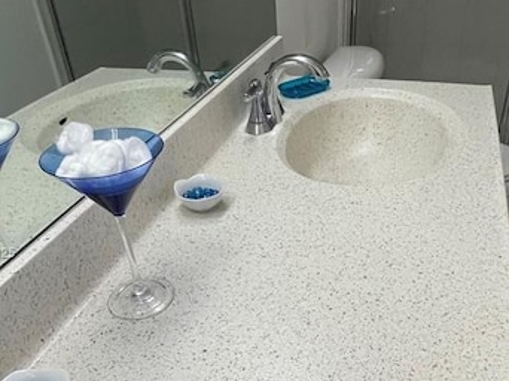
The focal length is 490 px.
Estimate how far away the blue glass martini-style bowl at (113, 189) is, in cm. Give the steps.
Opposite edges: (108, 128), (121, 319)
Physical span ≈ 24.6 cm
Span in the image = √((121 − 108)² + (319 − 128)²) = 191 px
Depth = focal length × physical span / span in the image = 490 × 24.6 / 191 = 63.1 cm
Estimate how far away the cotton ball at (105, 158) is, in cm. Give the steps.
Opposite edges: (86, 158), (124, 158)
Physical span ≈ 4.2 cm
Span in the image = 124 − 86 = 38 px
Depth = focal length × physical span / span in the image = 490 × 4.2 / 38 = 54.2 cm
